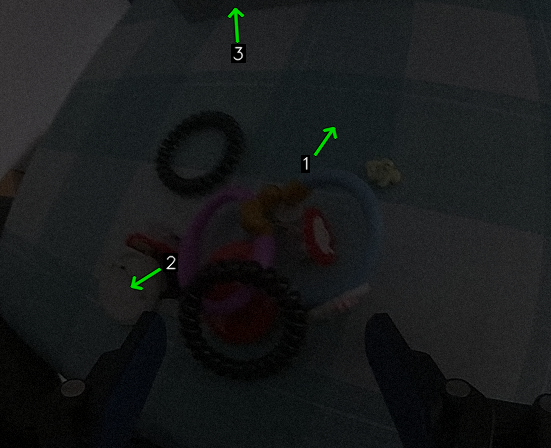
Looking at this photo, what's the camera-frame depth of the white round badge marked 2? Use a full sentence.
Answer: The camera sees the white round badge marked 2 at a depth of 16.5 cm.
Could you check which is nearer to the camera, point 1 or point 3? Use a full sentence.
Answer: Checking point 1 against point 3, the one with less depth is point 1.
